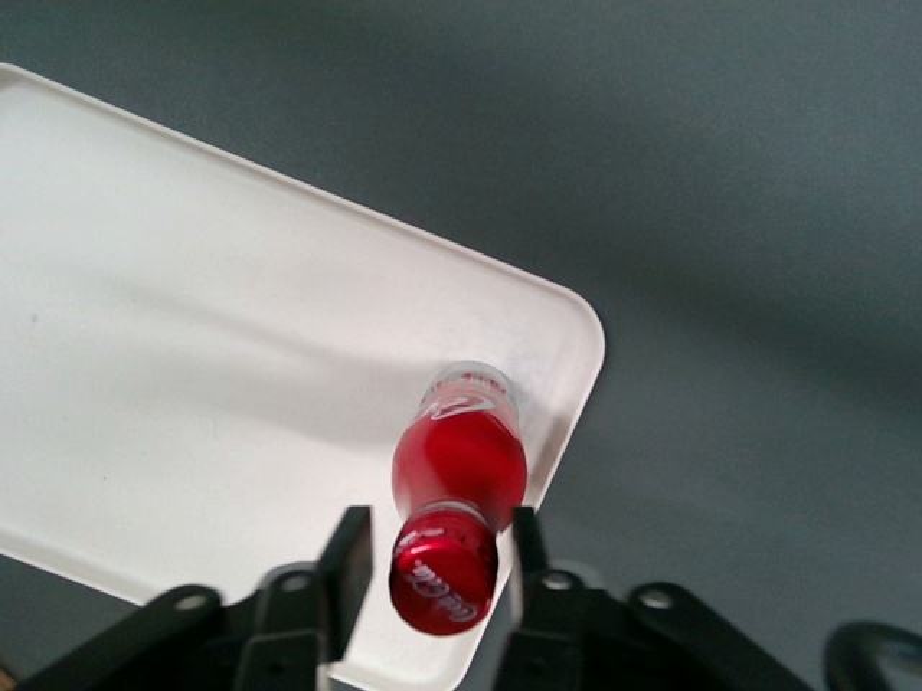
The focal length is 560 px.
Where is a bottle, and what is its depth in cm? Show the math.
Location: (458, 478)
Opposite edges: (394, 496), (521, 499)
Apparent span = sqrt((521 - 394)^2 + (499 - 496)^2) = 127 px
Real span: about 4.5 cm
Depth = focal length * real span / apparent span = 560 * 4.5 / 127 = 19.8 cm
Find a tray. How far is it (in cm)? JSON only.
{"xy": [225, 334], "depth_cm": 31.7}
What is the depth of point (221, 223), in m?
0.309
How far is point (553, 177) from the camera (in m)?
0.302
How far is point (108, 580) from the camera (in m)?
0.337
